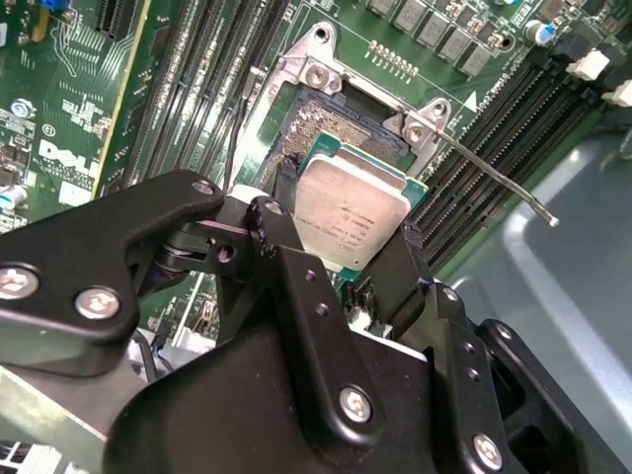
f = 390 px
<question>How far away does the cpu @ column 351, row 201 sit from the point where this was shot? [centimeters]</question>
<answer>14.2 cm or so.</answer>
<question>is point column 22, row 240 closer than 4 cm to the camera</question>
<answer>No.</answer>
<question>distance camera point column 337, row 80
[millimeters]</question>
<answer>It's roughly 151 mm from the lens.</answer>
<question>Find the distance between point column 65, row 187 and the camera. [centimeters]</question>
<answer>I'd estimate 17.8 cm.</answer>
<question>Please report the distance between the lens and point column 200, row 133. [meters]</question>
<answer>Maybe 0.163 m.</answer>
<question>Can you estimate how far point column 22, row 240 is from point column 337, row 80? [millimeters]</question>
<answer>I get 120 mm.</answer>
